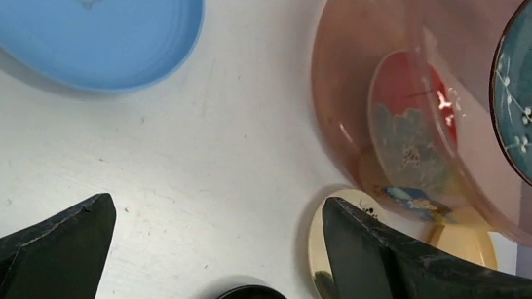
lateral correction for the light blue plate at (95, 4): left
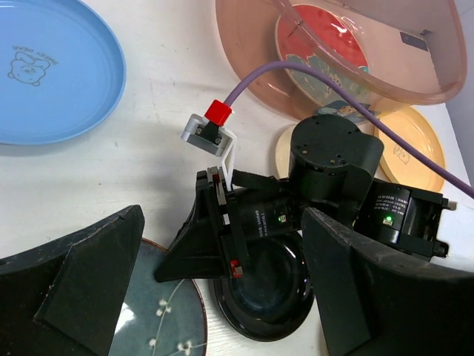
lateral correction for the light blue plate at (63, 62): left
